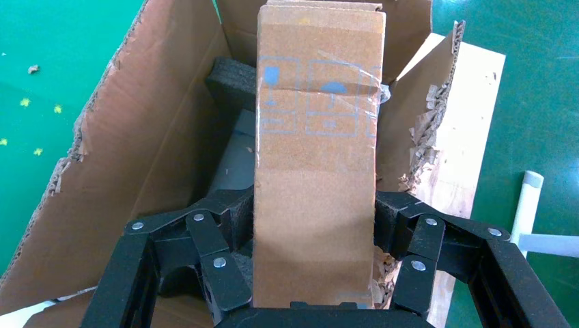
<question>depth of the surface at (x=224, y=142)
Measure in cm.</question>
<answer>Maybe 52.4 cm.</answer>
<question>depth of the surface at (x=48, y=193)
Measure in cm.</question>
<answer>Maybe 24.3 cm.</answer>
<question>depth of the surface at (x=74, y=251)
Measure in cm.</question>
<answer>Maybe 28.8 cm.</answer>
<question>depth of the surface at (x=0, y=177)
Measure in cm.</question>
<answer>Maybe 42.6 cm.</answer>
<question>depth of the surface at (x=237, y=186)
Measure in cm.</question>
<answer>Maybe 49.5 cm.</answer>
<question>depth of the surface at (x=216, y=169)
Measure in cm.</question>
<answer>Maybe 50.6 cm.</answer>
